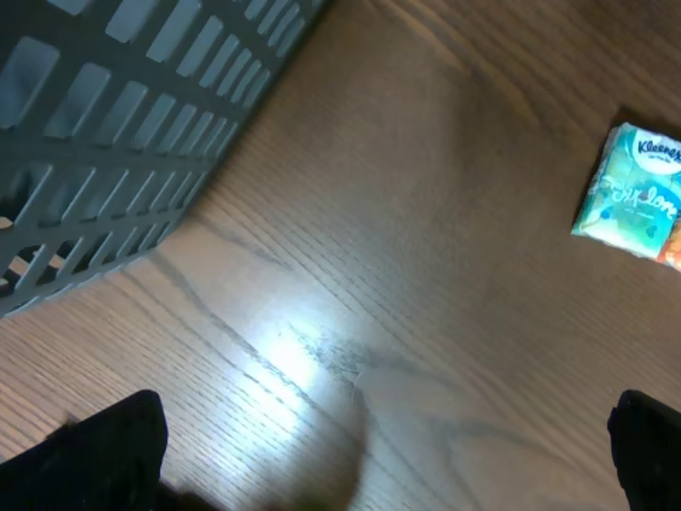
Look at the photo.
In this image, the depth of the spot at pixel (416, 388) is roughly 33 centimeters.
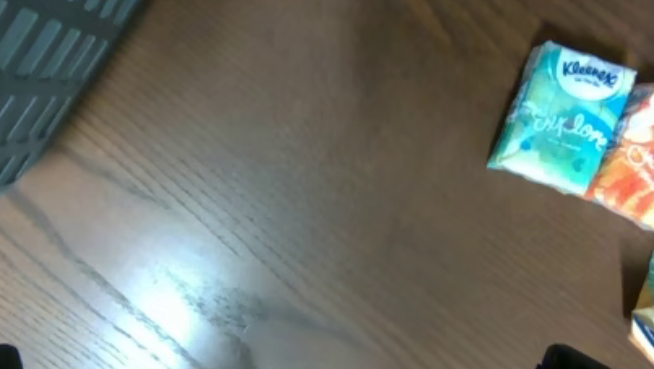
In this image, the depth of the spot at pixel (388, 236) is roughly 33 centimeters.
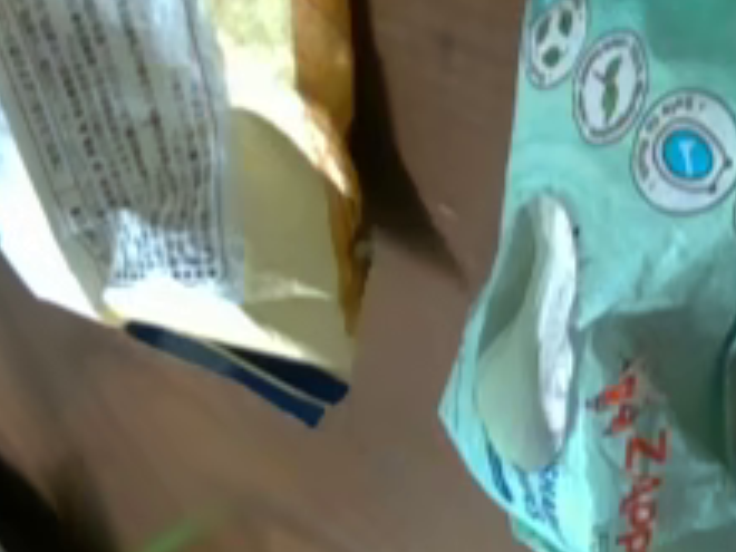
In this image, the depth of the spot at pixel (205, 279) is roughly 22 centimeters.
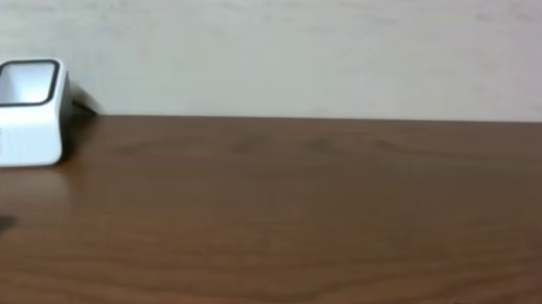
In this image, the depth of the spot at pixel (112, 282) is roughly 32 centimeters.
